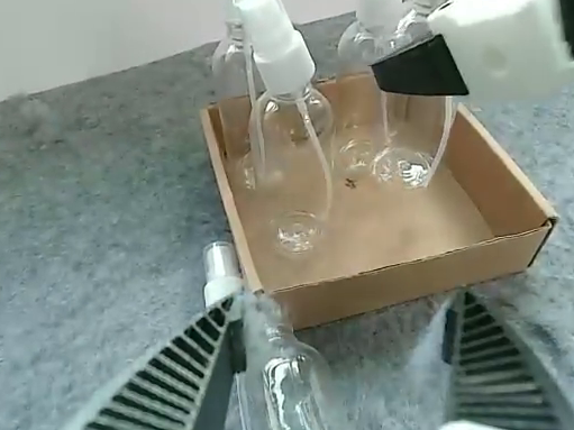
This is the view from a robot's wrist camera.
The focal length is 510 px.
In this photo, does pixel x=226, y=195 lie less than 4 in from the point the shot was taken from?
No
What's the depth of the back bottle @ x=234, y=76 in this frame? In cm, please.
Maybe 27.3 cm.
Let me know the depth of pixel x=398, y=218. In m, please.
0.304 m from the camera.
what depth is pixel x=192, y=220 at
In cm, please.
It's roughly 31.2 cm from the lens.
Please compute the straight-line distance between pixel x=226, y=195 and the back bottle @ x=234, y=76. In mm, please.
Just about 64 mm.
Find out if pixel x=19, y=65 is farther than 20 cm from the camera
Yes
